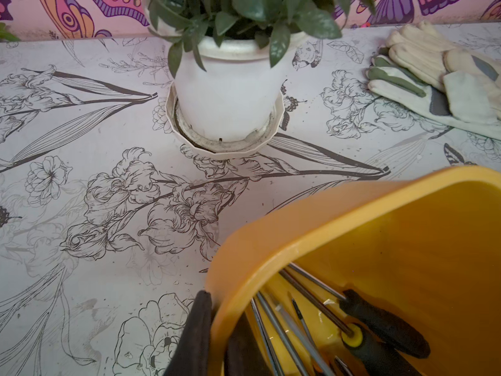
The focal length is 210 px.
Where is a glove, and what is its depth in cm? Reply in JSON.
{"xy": [461, 108], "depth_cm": 29.7}
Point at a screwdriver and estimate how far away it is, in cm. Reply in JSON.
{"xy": [392, 329], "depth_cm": 14.7}
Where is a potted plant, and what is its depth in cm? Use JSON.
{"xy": [235, 41], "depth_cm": 15.3}
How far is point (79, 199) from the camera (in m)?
0.258
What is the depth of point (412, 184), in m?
0.073
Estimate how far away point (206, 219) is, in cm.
24.9
